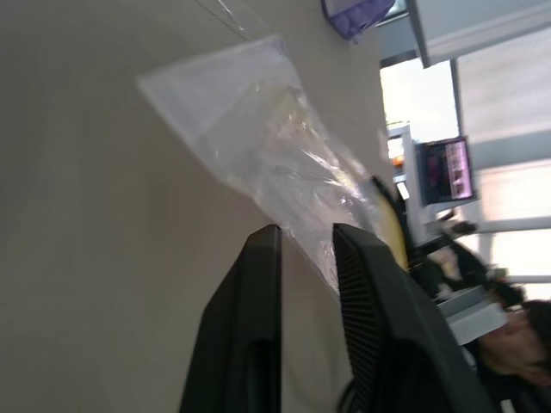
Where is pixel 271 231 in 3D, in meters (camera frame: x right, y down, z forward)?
(-0.001, 0.006, 0.092)

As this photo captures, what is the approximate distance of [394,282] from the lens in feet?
0.221

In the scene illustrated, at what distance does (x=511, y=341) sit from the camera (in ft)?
2.965

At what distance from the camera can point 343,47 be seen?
19.10 inches

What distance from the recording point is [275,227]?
0.096 meters

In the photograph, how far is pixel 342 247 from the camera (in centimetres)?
8.7

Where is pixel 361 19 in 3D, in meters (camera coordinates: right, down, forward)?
(0.110, -0.247, 0.435)

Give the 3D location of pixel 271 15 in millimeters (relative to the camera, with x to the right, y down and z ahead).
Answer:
(-4, -167, 289)

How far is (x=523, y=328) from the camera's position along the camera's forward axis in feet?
2.986

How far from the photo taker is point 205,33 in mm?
209

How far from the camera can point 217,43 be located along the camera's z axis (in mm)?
218

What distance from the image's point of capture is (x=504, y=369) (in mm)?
900
